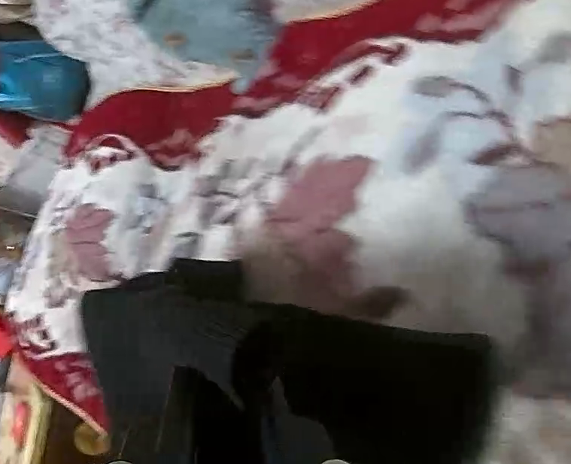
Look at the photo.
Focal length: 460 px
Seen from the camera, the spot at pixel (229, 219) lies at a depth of 36.9 cm.
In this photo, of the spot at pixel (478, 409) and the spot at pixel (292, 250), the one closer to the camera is the spot at pixel (478, 409).
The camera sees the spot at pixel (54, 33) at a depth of 82.8 cm.
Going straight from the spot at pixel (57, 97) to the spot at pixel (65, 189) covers 48.9 cm.
